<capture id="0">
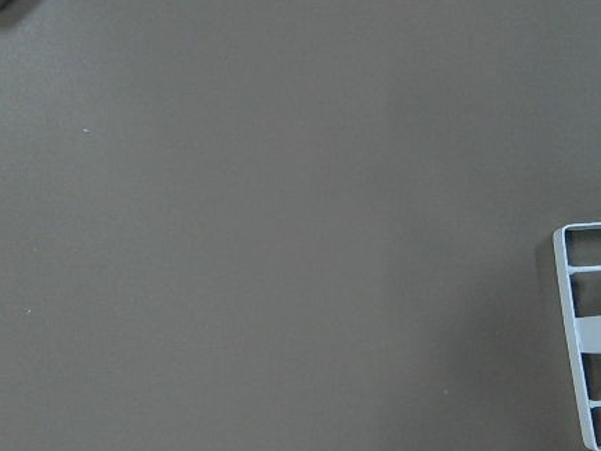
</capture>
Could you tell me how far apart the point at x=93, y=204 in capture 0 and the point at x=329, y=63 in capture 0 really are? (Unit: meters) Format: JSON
{"answer_m": 0.172}

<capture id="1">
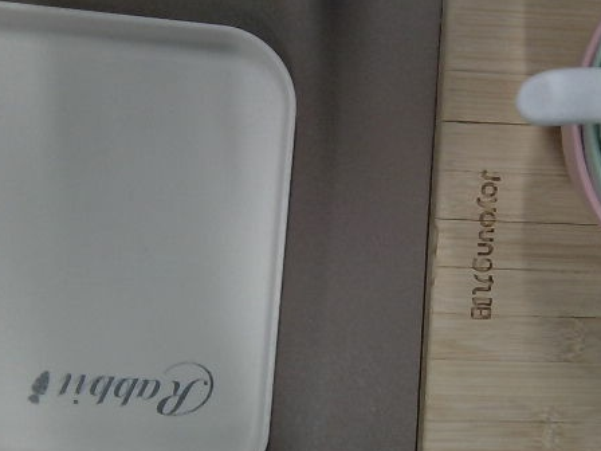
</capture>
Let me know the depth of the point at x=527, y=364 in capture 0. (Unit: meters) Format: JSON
{"answer_m": 0.377}

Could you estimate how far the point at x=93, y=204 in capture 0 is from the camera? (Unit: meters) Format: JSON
{"answer_m": 0.396}

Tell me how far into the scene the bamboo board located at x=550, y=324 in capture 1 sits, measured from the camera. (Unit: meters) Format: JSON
{"answer_m": 0.287}

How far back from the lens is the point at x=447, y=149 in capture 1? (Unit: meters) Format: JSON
{"answer_m": 0.280}

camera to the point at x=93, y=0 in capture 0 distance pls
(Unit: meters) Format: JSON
{"answer_m": 0.423}

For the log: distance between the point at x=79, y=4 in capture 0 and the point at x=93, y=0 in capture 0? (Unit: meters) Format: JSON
{"answer_m": 0.009}

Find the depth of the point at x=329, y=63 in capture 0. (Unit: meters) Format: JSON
{"answer_m": 0.414}

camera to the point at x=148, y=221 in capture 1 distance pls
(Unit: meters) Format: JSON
{"answer_m": 0.303}

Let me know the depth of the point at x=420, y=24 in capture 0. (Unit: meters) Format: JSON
{"answer_m": 0.419}

